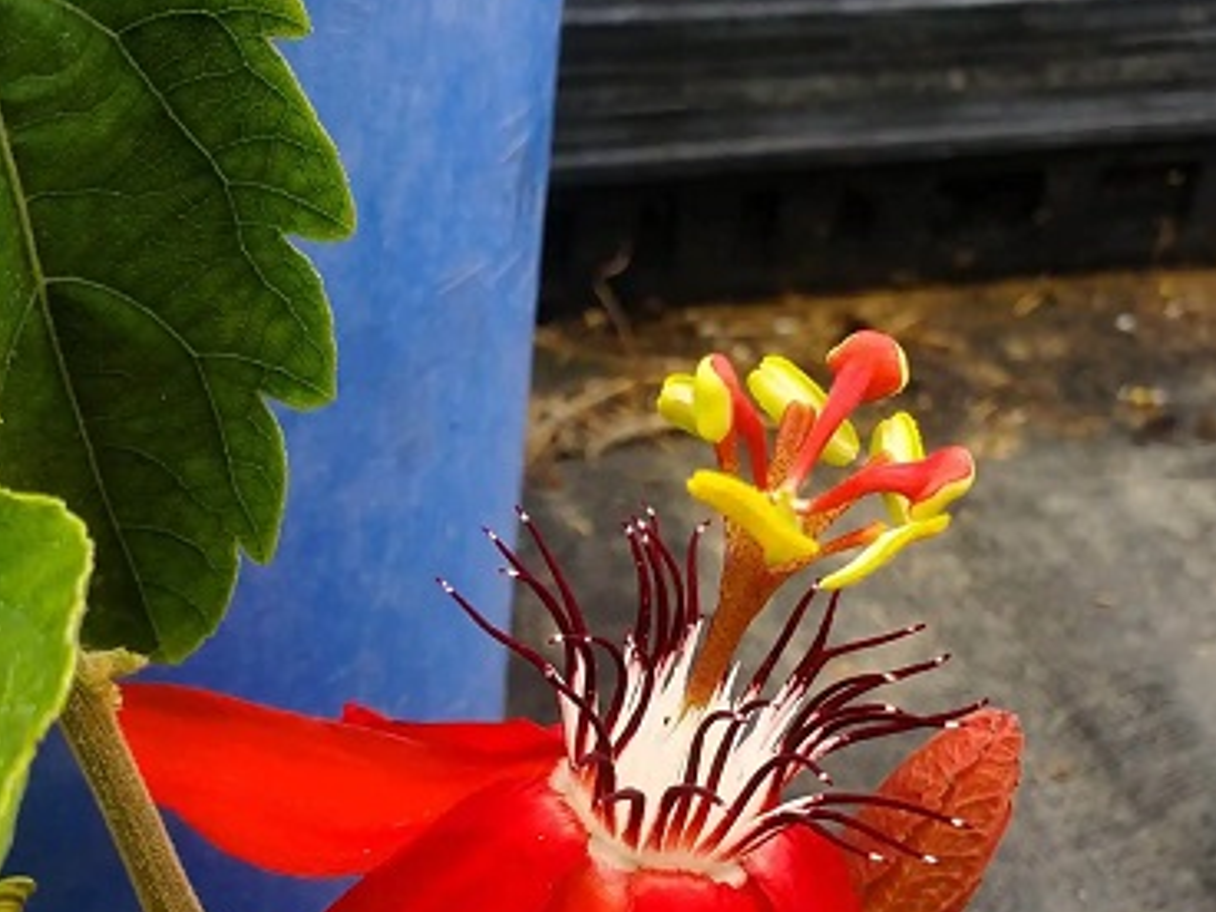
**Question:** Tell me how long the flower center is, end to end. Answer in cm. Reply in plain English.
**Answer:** 4.6 cm or so.

